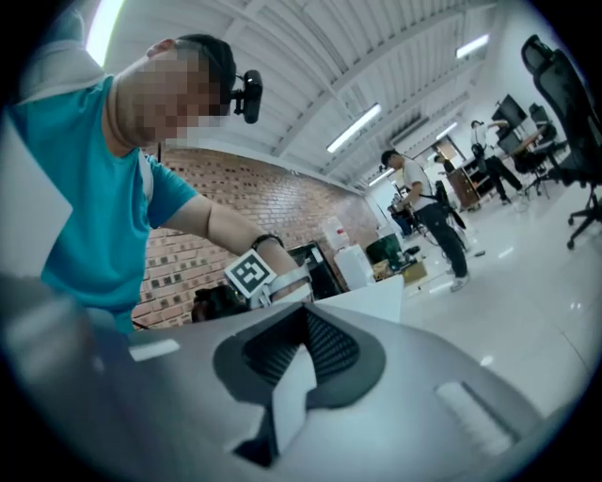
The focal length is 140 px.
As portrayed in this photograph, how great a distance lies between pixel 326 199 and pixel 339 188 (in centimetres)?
131.5

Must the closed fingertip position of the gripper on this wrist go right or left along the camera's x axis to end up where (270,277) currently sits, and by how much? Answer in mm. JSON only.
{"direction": "left", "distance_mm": 50}

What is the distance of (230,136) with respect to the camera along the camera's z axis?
5.527 ft

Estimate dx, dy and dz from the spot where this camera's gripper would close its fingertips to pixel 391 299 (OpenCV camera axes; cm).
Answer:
(24.1, 11.7, 20.9)

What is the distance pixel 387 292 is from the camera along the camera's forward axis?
14.42 inches

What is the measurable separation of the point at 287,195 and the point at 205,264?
1.354 metres

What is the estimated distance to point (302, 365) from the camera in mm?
247

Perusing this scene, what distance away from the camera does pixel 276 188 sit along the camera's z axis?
1.784 metres

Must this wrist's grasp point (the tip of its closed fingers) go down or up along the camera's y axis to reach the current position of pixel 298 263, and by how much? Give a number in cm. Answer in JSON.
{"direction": "down", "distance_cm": 11.6}

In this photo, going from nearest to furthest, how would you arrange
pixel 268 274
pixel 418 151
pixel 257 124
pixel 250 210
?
pixel 268 274
pixel 250 210
pixel 257 124
pixel 418 151

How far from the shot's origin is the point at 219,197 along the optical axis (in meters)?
1.140

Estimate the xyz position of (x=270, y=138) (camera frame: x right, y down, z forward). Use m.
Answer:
(-0.514, -1.569, 2.057)

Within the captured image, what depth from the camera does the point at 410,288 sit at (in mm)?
1437

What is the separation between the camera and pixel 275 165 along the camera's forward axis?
2.068 m

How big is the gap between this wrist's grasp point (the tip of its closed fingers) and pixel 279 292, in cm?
15.3

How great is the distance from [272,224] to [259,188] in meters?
0.480

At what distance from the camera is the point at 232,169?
139.6cm

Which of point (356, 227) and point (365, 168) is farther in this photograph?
point (365, 168)

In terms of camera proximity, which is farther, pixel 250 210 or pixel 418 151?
pixel 418 151

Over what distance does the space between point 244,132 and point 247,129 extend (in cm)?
7.0

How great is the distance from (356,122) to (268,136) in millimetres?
1456

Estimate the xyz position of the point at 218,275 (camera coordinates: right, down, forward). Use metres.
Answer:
(-0.557, 0.275, 0.857)

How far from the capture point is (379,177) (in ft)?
16.295

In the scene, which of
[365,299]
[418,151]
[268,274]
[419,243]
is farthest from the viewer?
[418,151]

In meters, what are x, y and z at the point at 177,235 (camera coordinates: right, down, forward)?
(-0.826, 0.010, 0.769)

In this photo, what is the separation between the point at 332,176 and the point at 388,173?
265.3cm

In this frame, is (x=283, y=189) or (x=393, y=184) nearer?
(x=283, y=189)
